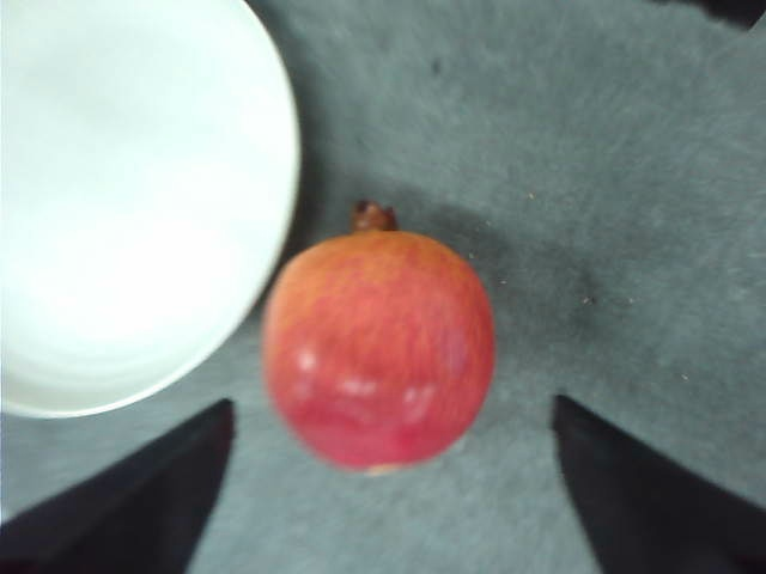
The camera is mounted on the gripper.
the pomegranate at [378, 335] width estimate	7.3 centimeters
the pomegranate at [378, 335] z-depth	14.6 centimeters
